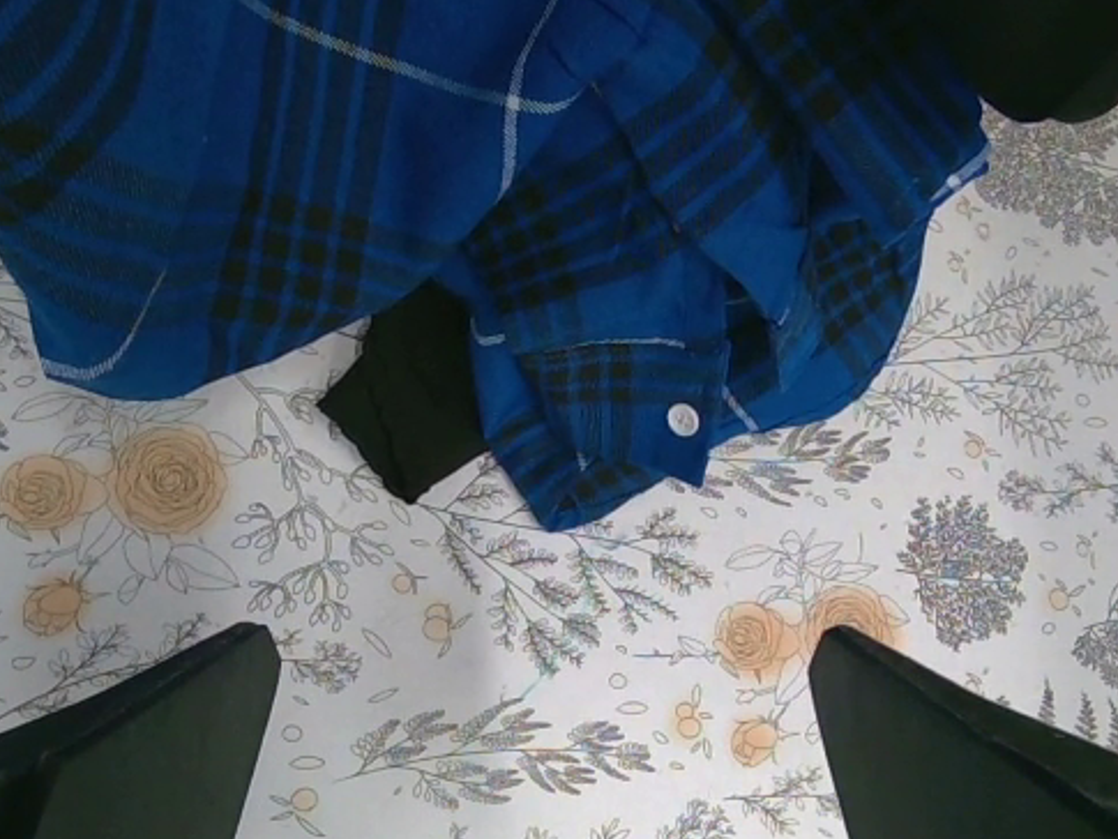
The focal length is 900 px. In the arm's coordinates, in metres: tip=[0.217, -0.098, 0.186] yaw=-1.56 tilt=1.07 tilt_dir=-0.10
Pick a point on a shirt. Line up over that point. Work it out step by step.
Shirt: pixel (674, 176)
Going straight down, the gripper lands at: (449, 675)
Error right in the image ≈ 0.046 m
Error up in the image ≈ 0.129 m
Image right, in the arm's axes = (cos(yaw), sin(yaw)) = (cos(-1.56), sin(-1.56)) = (0.011, -1.000)
Image up, in the arm's axes = (-sin(yaw), cos(yaw)) = (1.000, 0.011)
Move = error right × image right + error up × image up = 0.046 × (0.011, -1.000) + 0.129 × (1.000, 0.011) = (0.130, -0.045) m
New position = tip + move = (0.217, -0.098) + (0.130, -0.045) = (0.347, -0.143) m
Distance to move = √(0.130² + (-0.045)²) = 0.138 m
Lined up before the move (within 0.02 m)? 0.138 ≥ 0.02, so no
